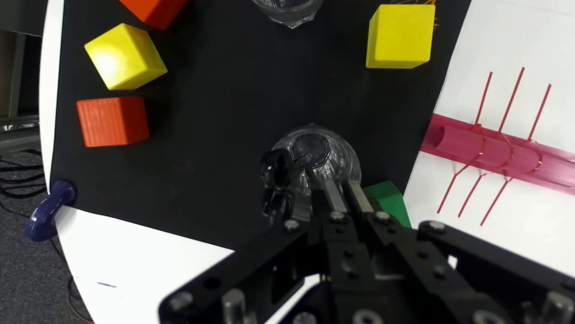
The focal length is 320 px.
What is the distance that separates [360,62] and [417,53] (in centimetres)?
6.8

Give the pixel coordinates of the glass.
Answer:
[344,151]

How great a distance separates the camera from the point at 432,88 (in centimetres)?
35.5

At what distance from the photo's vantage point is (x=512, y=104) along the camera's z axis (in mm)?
355

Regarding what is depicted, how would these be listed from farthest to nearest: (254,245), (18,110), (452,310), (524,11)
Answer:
(18,110), (524,11), (254,245), (452,310)

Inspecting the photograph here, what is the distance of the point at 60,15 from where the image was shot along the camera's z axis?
1.184 ft

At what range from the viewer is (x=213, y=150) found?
0.39 meters

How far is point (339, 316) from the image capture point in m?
0.07

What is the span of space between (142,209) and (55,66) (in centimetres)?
20.0

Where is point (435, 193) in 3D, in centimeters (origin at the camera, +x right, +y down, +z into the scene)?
(17.4, 3.7, 38.2)

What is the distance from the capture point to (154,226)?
16.25 inches

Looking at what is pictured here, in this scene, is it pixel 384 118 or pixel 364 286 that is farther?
pixel 384 118

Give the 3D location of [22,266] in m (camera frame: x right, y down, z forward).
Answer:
(-1.101, 0.433, 1.297)

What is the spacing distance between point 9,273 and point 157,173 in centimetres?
143.5

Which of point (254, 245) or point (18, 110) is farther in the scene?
point (18, 110)

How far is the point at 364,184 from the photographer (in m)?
0.38

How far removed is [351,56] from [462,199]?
21.2cm

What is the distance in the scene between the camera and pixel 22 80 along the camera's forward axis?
69.4 cm
